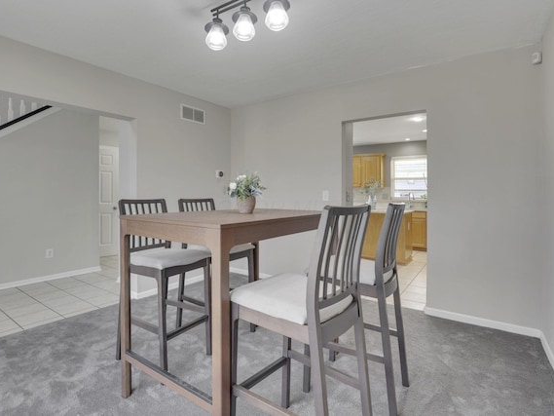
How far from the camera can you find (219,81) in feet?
11.2

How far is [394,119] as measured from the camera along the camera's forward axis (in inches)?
192

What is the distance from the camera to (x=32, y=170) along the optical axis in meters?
3.97

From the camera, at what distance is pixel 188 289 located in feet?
12.0

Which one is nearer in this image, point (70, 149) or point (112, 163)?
point (70, 149)

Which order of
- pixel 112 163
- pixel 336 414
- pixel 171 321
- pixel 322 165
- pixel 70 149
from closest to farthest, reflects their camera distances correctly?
1. pixel 336 414
2. pixel 171 321
3. pixel 322 165
4. pixel 70 149
5. pixel 112 163

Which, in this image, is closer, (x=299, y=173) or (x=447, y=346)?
(x=447, y=346)

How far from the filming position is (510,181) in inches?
101

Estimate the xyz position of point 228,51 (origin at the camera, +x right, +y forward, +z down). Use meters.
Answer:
(-0.42, 2.71, -1.36)

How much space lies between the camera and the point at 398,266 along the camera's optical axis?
194 inches

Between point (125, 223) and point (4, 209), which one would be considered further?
point (4, 209)

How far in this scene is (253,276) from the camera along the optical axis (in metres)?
2.53

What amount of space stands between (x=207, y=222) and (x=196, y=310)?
967 millimetres

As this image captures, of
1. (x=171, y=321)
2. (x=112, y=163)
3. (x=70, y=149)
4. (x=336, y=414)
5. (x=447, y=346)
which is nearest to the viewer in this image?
(x=336, y=414)

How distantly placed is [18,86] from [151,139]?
1218 mm

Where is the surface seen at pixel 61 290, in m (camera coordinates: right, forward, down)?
(-2.51, 3.65, 0.97)

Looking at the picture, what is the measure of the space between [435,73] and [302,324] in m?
2.78

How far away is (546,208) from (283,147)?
8.68ft

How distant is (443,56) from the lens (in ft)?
9.00

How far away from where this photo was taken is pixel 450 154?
9.26 feet

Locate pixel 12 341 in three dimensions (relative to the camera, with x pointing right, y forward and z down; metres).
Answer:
(-2.00, 2.36, 1.01)

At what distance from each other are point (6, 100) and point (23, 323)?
285 cm

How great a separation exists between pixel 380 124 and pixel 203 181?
10.3ft
